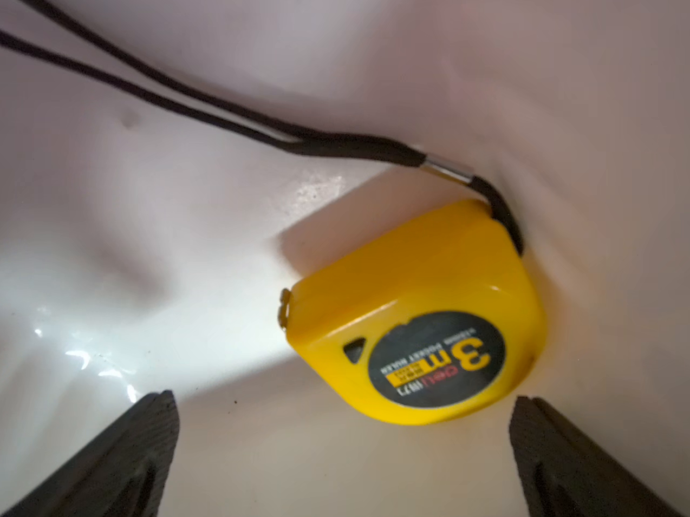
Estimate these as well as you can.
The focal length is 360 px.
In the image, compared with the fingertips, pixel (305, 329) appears higher.
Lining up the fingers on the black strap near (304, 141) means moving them 1.0 cm to the left and 6.4 cm up.
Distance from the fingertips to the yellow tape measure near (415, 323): 2.9 cm.
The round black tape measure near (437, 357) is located 2.8 cm from the end effector's fingertips.
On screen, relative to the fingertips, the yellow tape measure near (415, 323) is higher.
